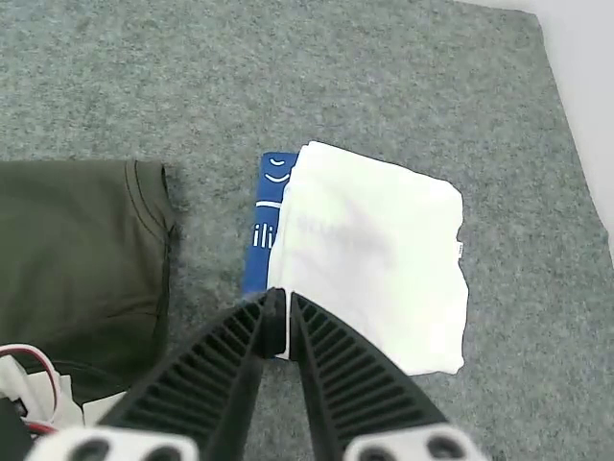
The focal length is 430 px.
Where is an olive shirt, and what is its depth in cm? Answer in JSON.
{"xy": [68, 249], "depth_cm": 31.7}
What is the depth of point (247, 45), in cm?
42.0
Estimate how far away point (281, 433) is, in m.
0.322
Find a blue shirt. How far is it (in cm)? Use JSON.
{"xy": [272, 192], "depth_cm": 35.1}
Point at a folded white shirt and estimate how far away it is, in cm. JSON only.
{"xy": [375, 260], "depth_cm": 31.9}
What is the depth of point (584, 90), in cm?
51.0
